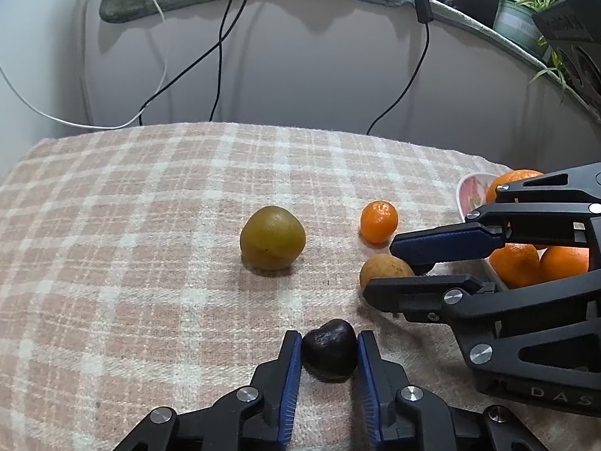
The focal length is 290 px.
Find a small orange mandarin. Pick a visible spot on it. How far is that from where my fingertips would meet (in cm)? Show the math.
Where the fingertips would meet: pixel (329, 340), depth ≈ 13.1 cm
Small orange mandarin: pixel (380, 215), depth ≈ 17.0 cm
Forward = object depth - fingertip depth = 17.0 - 13.1 = 3.9 cm
Right of the fingertips ≈ 3.1 cm
Down from the fingertips ≈ -6.5 cm
Distance = √(forward² + right² + down²) = √(3.9² + 3.1² + (-6.5)²) = 8.2 cm
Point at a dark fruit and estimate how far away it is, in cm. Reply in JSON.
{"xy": [328, 348], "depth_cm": 11.3}
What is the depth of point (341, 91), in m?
0.380
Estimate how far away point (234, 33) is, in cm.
27.8
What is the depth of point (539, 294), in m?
0.072
